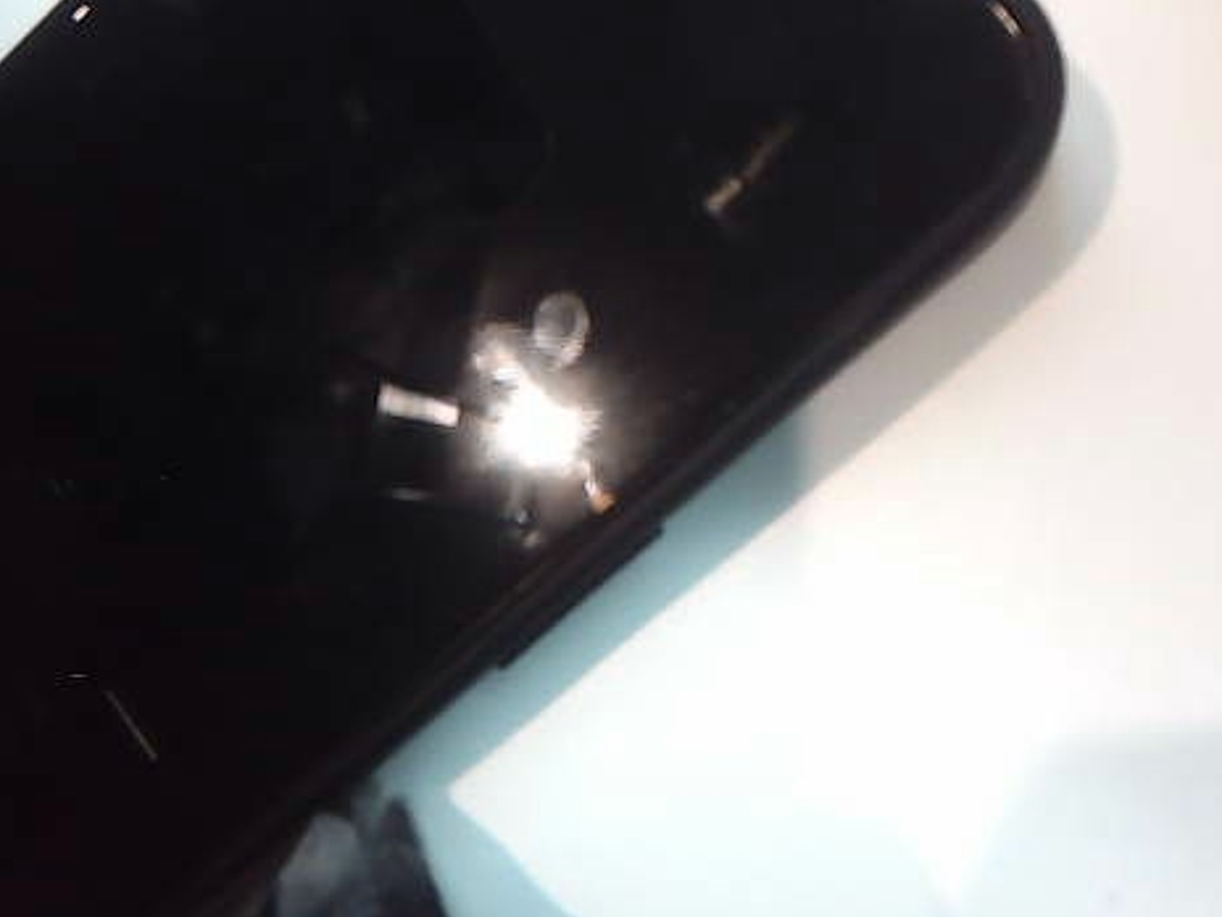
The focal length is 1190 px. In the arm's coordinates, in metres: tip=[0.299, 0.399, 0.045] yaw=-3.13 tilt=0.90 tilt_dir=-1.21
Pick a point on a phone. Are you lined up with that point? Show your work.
Phone: at (535, 96)
Spot straight below the gripper: (371, 812)
Offset right in the image ≈ 0.017 m
Offset up in the image ≈ 0.057 m
Image right, in the arm's axes = (cos(yaw), sin(yaw)) = (cos(-3.13), sin(-3.13)) = (-1.000, -0.012)
Image up, in the arm's axes = (-sin(yaw), cos(yaw)) = (0.012, -1.000)
Move = offset right × image right + offset up × image up = 0.017 × (-1.000, -0.012) + 0.057 × (0.012, -1.000) = (-0.016, -0.057) m
New position = tip + move = (0.299, 0.399) + (-0.016, -0.057) = (0.283, 0.342) m
Length of the move = √((-0.016)² + (-0.057)²) = 0.059 m
Lined up (within 0.02 m)? 0.059 ≥ 0.02, so no
